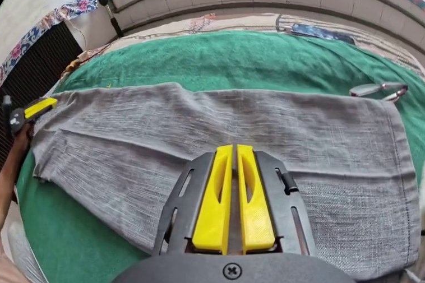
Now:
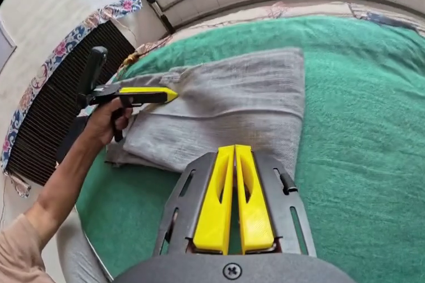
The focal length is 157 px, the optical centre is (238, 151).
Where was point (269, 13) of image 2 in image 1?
[191, 27]
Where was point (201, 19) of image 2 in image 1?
[150, 23]
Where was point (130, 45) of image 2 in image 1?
[78, 47]
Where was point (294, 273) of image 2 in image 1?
on the gripper
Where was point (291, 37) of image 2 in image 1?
[184, 58]
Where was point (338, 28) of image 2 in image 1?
[237, 44]
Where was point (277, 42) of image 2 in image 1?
[169, 65]
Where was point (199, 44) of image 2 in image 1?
[116, 61]
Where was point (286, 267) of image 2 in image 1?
on the gripper
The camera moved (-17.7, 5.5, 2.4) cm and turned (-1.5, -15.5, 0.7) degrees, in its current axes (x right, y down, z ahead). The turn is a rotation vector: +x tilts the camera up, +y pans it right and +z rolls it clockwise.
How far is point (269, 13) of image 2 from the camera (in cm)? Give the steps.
In image 1: (191, 27)
Lens distortion: too large to triangulate
Depth ≈ 47.8 cm
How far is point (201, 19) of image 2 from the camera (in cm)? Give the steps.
In image 1: (150, 23)
Lens distortion: too large to triangulate
Depth ≈ 123.1 cm
